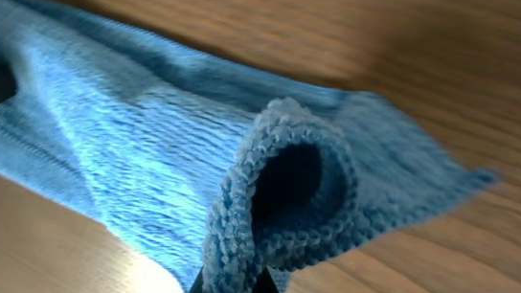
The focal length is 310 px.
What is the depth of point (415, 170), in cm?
13.8
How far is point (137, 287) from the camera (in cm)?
19.5
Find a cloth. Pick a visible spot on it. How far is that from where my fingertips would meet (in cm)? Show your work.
Where the fingertips would meet: at (229, 273), depth ≈ 9.5 cm
Cloth: at (131, 132), depth ≈ 15.7 cm
Ahead = object depth - fingertip depth = 15.7 - 9.5 = 6.2 cm
Right of the fingertips ≈ -4.9 cm
Down from the fingertips ≈ -4.8 cm
Straight-line distance = √(ahead² + right² + down²) = √(6.2² + (-4.9)² + (-4.8)²) = 9.2 cm
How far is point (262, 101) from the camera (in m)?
0.153
